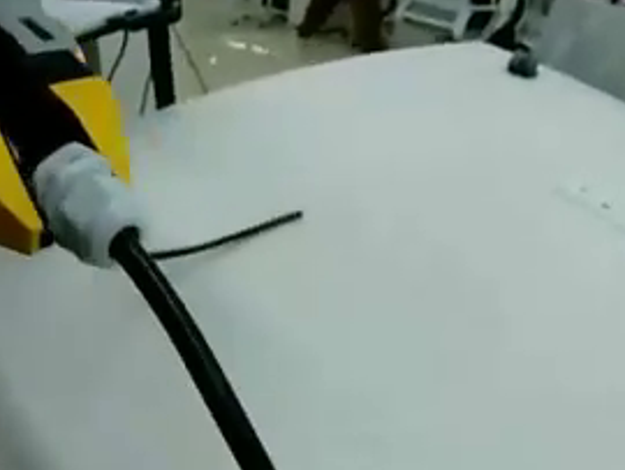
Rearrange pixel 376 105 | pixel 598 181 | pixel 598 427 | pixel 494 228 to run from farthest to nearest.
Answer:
pixel 376 105 > pixel 598 181 > pixel 494 228 > pixel 598 427

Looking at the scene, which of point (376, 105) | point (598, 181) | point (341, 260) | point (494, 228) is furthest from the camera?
point (376, 105)

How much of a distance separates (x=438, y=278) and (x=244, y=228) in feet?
0.547

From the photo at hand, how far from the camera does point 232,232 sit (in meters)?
0.411

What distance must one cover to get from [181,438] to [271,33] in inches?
163.34

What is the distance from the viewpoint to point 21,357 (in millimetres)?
294

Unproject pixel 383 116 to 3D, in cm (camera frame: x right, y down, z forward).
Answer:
(9.1, -15.9, 63.4)

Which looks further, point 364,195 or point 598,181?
point 598,181

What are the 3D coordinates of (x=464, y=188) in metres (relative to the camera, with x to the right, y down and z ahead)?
(0.156, -0.052, 0.493)

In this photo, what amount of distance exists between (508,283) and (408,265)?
84mm

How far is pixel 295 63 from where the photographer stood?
3212 millimetres

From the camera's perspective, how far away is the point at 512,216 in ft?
1.507

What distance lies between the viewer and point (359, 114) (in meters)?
0.634

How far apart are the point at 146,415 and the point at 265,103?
1.588ft

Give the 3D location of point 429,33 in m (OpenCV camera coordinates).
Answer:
(0.721, -1.333, 2.932)

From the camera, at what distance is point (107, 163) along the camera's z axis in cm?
11.7

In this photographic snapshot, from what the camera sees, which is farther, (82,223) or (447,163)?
(447,163)

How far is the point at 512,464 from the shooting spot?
0.244 metres

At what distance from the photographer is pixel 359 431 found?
0.857ft

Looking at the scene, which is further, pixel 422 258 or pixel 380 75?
pixel 380 75

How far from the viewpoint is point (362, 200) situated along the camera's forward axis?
0.462 metres

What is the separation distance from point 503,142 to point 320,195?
11.72 inches

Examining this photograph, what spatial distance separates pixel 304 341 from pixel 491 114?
53.0 centimetres
